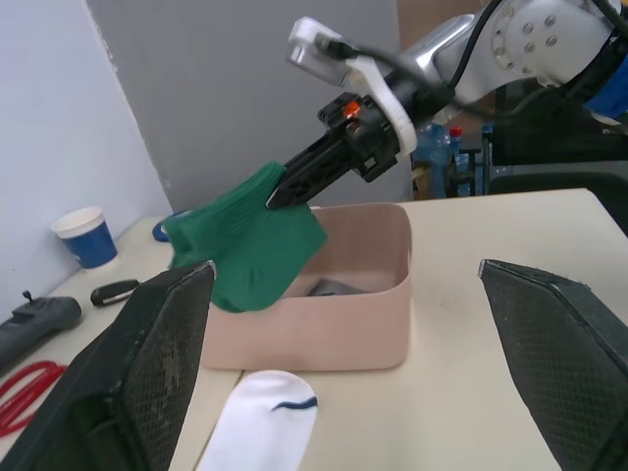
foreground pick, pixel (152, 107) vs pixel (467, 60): pixel (467, 60)
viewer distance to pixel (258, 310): 30.0cm
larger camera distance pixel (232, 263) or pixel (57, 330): pixel (57, 330)
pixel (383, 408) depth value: 31.7cm
